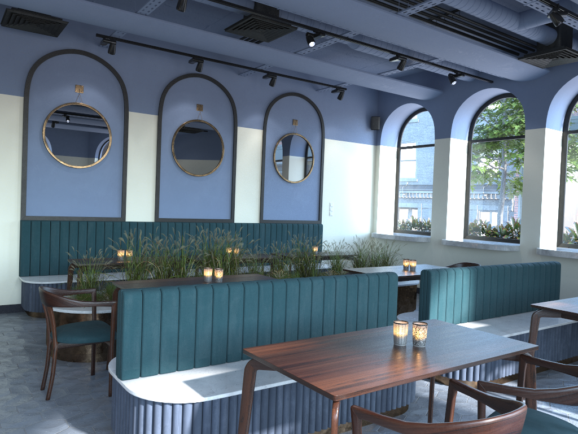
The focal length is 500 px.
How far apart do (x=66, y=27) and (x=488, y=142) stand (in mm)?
6553

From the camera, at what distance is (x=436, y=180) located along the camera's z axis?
28.0 ft

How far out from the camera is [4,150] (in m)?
6.12

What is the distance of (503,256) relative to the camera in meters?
7.50

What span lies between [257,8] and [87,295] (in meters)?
3.50

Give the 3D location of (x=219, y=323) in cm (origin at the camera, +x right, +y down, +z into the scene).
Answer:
(-43, 66, 311)

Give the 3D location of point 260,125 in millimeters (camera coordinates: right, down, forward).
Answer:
(-467, -1493, 8196)

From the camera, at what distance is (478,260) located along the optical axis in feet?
25.7

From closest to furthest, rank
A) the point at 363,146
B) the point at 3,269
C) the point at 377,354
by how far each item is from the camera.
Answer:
1. the point at 377,354
2. the point at 3,269
3. the point at 363,146

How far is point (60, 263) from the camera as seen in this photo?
21.2ft

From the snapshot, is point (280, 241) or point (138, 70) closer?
point (138, 70)

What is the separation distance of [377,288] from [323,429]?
120 cm

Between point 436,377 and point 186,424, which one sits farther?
point 436,377

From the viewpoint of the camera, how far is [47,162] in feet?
21.0

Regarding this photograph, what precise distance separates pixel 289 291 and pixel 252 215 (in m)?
4.84

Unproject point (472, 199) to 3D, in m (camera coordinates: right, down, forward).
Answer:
(3.12, -0.30, 8.53)

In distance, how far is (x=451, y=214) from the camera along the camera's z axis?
8.41 meters

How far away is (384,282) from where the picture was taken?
12.9 ft

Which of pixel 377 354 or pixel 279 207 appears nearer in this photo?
pixel 377 354

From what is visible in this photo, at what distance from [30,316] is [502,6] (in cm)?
654

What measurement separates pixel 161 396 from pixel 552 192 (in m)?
6.52

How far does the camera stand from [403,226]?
977cm

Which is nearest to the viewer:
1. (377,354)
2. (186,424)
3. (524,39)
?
(377,354)
